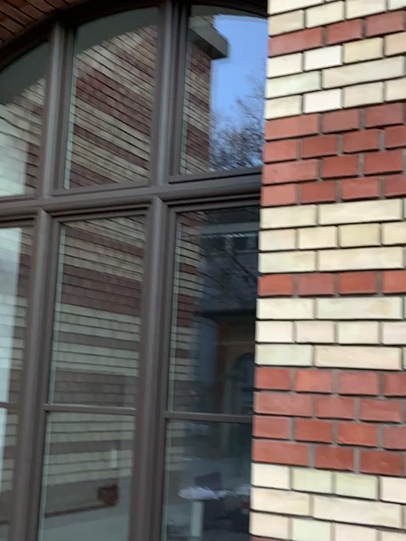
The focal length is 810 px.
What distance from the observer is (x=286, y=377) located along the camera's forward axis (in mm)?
2389

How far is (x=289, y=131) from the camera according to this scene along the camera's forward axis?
2.51 metres

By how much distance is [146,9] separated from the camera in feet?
11.1

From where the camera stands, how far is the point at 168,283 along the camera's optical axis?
9.73 ft

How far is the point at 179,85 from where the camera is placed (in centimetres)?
307

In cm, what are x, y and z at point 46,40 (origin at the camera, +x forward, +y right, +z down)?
(359, -70, -103)

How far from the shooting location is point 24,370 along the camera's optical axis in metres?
3.21

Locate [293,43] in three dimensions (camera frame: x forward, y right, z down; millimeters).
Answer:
(2543, 286, -712)

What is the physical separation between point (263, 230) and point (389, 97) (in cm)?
54

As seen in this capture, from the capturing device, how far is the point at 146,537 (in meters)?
2.84

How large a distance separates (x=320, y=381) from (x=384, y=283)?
337 mm

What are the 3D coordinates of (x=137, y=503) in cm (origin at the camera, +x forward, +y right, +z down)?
(287, -23, 83)

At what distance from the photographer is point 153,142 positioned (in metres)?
3.01

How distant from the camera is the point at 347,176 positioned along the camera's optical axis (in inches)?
94.0
